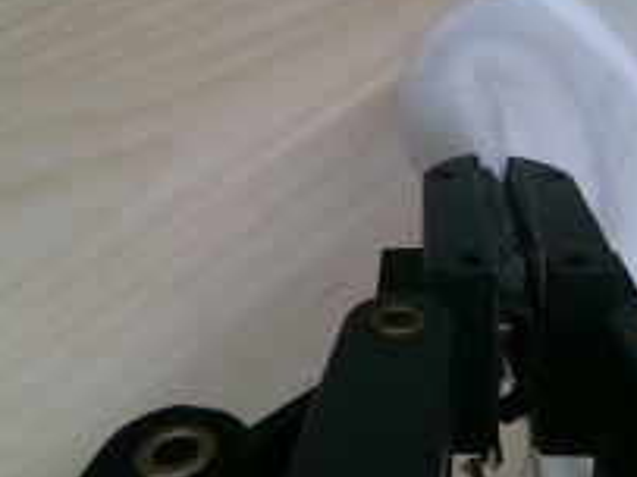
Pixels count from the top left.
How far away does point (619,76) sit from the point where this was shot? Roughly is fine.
6 inches

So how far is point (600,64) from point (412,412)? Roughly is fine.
5 inches

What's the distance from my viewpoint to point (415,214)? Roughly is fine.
7 inches

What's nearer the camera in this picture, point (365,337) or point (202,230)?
point (365,337)

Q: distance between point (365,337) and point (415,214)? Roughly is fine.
5 inches

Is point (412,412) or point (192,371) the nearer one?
point (412,412)

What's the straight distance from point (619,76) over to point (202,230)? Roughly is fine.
4 inches

